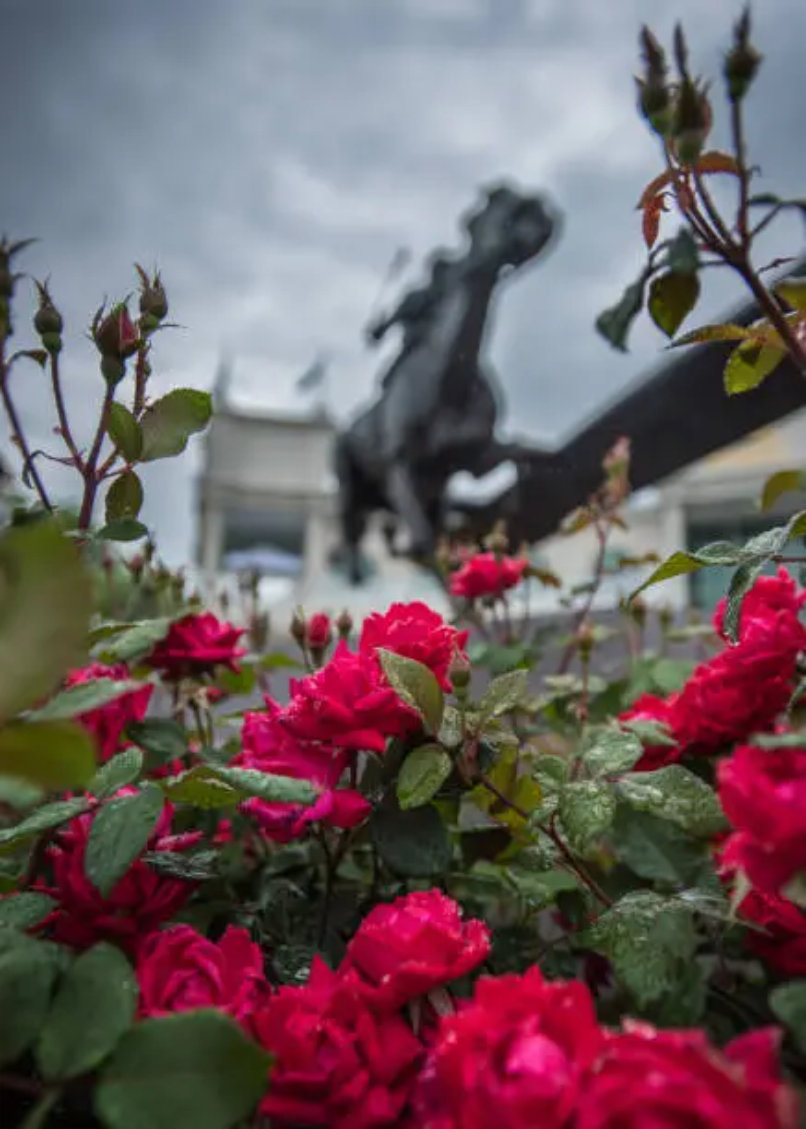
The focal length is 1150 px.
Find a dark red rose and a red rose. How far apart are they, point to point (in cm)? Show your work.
Dark red rose: pixel (687, 1083), depth ~ 34.0 cm
Red rose: pixel (334, 1057), depth ~ 43.0 cm
Offset in the image plane ~ 11.4 cm
Depth offset = 43.0 - 34.0 = 9.0 cm
Straight-line distance = sqrt(offset in the image plane**2 + depth offset**2) = sqrt(11.4**2 + 9.0**2) = 14.5 cm
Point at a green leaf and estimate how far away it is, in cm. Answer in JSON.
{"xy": [87, 1013], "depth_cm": 41.4}
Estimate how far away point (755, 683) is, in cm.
59.7
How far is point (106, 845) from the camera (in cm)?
49.8
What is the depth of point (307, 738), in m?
0.553
